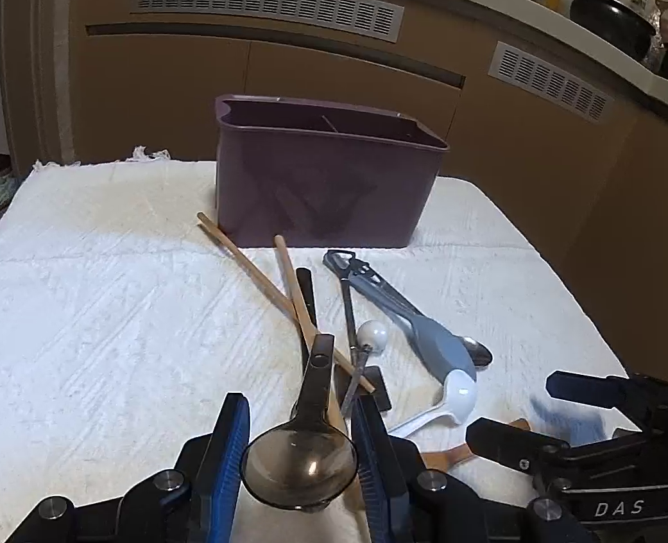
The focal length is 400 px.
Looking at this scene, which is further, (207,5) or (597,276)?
(597,276)

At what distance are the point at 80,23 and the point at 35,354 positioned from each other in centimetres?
93.9

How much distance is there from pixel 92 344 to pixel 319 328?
15.3 centimetres

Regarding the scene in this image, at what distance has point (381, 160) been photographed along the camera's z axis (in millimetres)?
297

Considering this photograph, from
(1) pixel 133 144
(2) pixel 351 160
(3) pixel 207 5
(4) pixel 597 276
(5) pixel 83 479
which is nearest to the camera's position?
(5) pixel 83 479

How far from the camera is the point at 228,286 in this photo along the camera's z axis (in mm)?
280

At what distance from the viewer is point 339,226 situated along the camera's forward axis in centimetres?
33.1

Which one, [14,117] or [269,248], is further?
[14,117]

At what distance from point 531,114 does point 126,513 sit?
2.922ft

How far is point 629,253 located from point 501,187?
33.2cm

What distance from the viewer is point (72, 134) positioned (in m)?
0.876

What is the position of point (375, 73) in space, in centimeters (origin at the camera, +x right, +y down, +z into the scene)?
(8.9, -40.2, 72.9)

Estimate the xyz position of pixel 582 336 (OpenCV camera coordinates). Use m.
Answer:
(0.251, 0.059, 0.338)

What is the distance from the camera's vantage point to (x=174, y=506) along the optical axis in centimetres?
6.6

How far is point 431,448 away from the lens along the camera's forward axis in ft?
0.700

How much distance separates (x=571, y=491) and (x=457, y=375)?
0.437ft

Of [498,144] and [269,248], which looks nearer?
[269,248]

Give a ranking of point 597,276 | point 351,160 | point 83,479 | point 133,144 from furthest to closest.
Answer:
point 133,144
point 597,276
point 351,160
point 83,479

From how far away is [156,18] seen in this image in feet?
2.250

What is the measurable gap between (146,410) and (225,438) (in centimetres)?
13.0

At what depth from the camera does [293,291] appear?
286 millimetres

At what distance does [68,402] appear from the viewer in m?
0.179

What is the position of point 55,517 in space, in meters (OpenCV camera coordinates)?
(-0.056, 0.049, 0.053)
